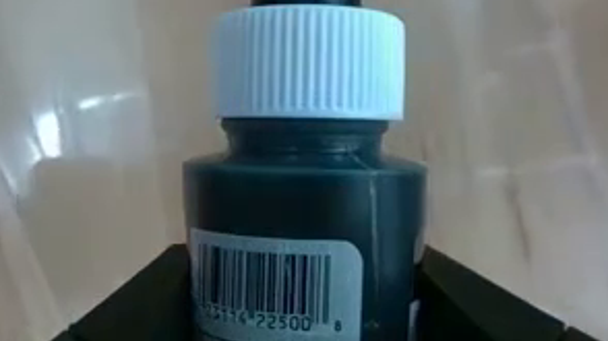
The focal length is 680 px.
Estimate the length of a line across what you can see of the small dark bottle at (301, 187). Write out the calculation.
Actual span ~ 3.8 cm
Edge pixels: (184, 186), (424, 190)
Apparent span = sqrt((424 - 184)**2 + (190 - 186)**2) = 240 px
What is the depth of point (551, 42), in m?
0.191
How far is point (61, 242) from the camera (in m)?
0.186
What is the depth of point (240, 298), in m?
0.098
